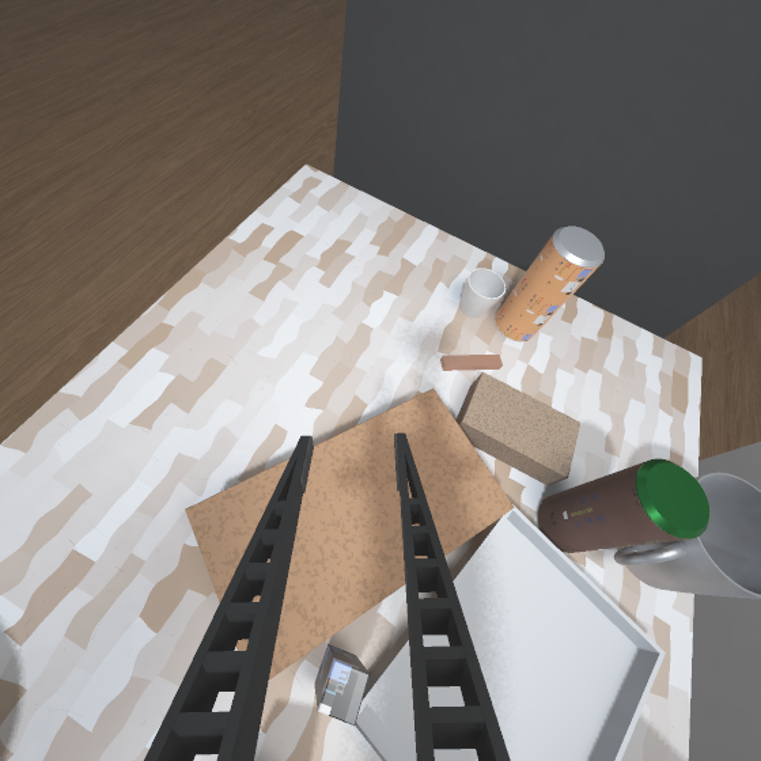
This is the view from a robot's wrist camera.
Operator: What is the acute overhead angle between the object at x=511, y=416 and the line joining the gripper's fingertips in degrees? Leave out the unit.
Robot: 28
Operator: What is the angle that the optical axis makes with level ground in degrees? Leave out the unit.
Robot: 60
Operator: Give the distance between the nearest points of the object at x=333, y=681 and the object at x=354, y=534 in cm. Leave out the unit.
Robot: 1
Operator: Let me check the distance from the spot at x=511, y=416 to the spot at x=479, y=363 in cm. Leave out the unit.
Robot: 8
